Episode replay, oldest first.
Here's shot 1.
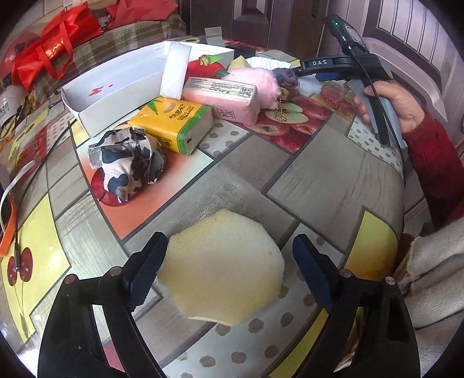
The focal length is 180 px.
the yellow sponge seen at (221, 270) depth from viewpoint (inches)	3.3
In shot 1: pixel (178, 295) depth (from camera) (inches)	3.3
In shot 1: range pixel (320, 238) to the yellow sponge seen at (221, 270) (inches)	3.2
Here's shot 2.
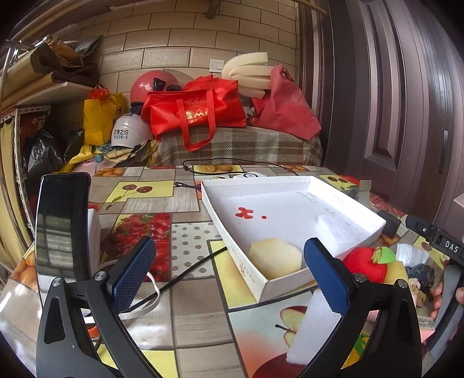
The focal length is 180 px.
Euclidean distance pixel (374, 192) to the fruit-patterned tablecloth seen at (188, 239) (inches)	33.5
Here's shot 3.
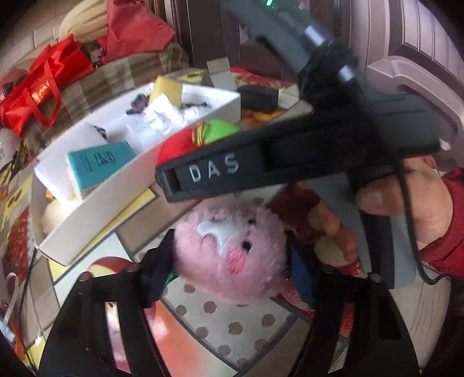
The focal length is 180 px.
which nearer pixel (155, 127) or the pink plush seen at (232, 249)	pink plush seen at (232, 249)
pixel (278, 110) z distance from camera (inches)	11.1
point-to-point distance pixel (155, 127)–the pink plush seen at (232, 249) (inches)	6.3
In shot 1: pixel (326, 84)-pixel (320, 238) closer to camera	pixel (320, 238)
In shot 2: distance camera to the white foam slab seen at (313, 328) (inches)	4.4
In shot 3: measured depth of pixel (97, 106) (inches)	18.0
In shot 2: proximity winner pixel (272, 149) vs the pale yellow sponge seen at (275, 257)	pale yellow sponge seen at (275, 257)
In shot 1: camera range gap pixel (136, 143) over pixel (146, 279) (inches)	2.0
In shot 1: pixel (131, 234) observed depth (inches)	4.5
